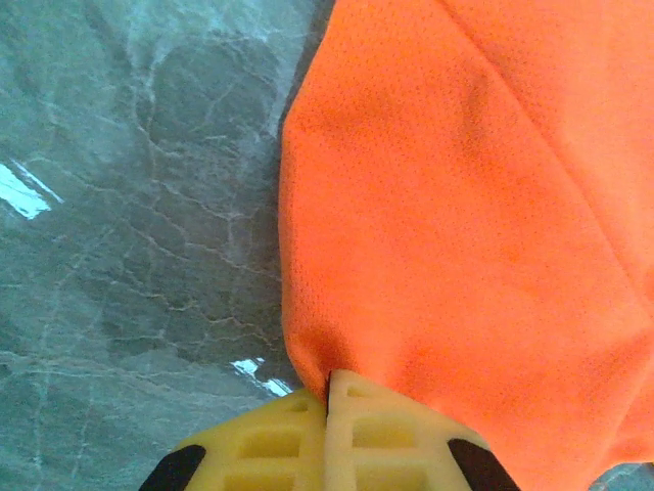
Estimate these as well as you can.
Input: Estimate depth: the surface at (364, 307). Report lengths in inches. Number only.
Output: 4.0
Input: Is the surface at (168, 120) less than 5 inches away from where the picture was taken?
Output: Yes
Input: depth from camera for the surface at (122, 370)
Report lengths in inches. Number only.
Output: 3.8
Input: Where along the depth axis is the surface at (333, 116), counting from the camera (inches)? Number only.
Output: 3.4
